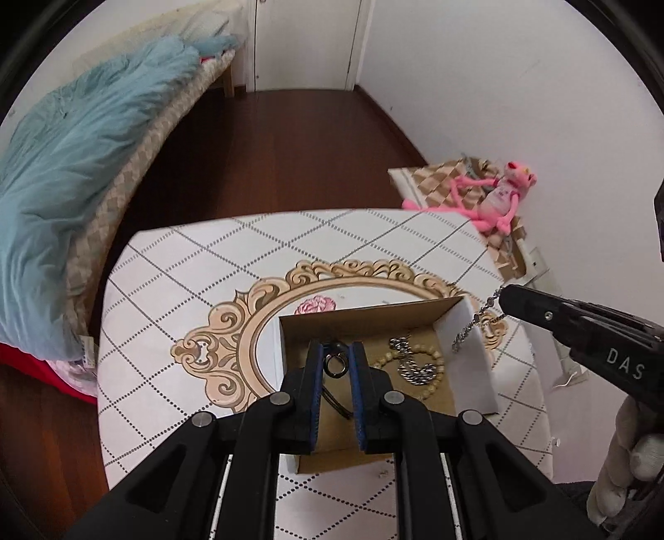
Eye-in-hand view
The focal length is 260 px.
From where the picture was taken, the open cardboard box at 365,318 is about 22.0 centimetres away.
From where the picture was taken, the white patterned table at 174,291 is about 26.1 centimetres away.
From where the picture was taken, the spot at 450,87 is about 78.8 centimetres away.
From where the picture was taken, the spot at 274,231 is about 32.1 centimetres away.
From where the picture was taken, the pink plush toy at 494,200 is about 64.7 centimetres away.
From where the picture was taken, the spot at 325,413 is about 21.9 centimetres away.
